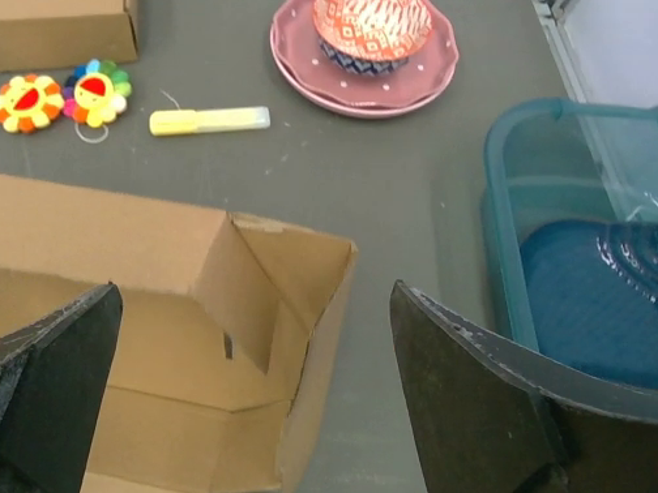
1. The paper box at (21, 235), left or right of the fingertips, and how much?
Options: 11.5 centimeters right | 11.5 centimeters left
11.5 centimeters left
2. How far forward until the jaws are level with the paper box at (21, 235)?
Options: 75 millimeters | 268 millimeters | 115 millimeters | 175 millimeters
75 millimeters
